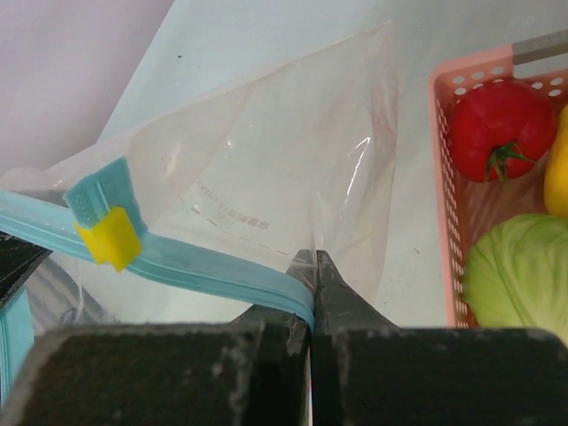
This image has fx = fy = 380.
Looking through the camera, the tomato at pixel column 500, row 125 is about 27.4 cm away.
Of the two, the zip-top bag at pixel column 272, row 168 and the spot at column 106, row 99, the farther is the spot at column 106, row 99.
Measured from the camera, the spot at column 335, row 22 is 47.9 cm away.
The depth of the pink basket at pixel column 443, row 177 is 28.1 cm.
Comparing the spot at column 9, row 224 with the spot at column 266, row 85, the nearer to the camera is the spot at column 9, row 224.
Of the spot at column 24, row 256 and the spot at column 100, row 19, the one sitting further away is the spot at column 100, row 19.
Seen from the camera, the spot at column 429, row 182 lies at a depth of 36.0 cm.
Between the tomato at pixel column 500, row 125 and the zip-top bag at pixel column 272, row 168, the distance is 24.2 cm.
